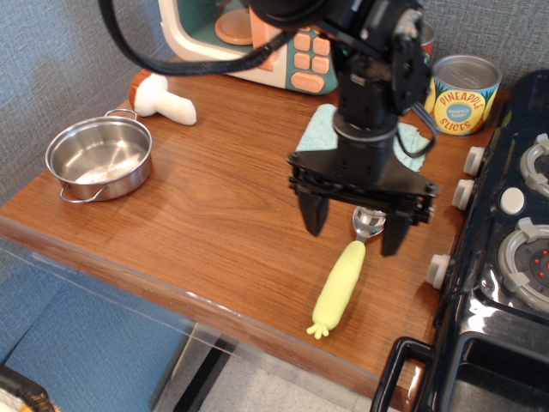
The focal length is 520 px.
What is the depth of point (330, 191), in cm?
36.5
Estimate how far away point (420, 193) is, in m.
0.33
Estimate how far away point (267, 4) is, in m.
0.20
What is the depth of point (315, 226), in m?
0.39
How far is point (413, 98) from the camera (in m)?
0.30
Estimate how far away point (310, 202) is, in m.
0.37
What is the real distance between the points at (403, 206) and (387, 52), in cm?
12.0
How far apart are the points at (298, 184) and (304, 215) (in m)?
0.02
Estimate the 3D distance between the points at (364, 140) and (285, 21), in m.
0.11
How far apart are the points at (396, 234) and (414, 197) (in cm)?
2.9
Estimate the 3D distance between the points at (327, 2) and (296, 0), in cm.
1.3
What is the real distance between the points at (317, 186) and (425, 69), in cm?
11.2
